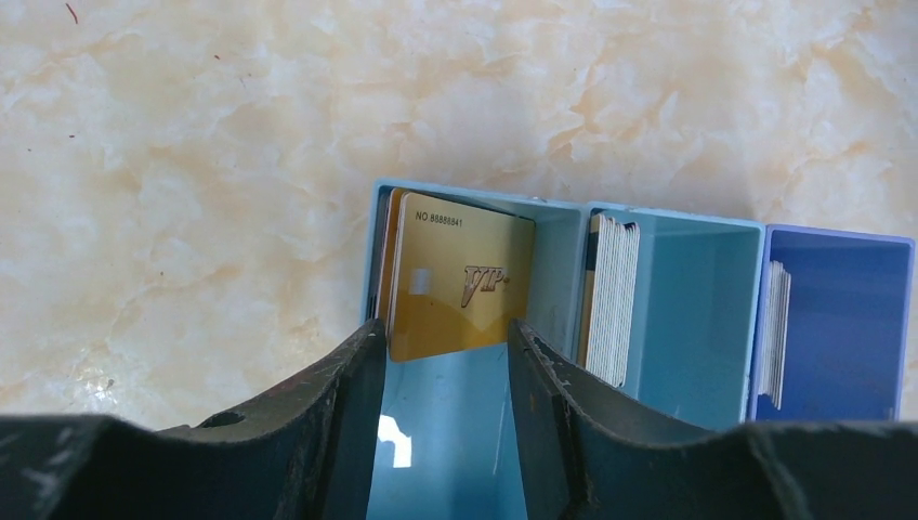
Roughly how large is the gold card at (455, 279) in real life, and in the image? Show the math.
Physical span: about 5.3 cm
Opposite edges: (446, 352), (465, 205)
Span in pixels = sqrt((465 - 446)^2 + (352 - 205)^2) = 148 px
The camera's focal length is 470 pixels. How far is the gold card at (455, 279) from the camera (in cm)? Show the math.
Distance from the camera = focal length * physical span / span in pixels = 470 * 5.3 / 148 = 16.8 cm
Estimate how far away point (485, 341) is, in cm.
18.2
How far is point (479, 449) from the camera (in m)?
0.234
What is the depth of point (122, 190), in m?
0.203
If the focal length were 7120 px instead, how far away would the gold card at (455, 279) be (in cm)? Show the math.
Distance from the camera = focal length * physical span / span in pixels = 7120 * 5.3 / 148 = 255.0 cm
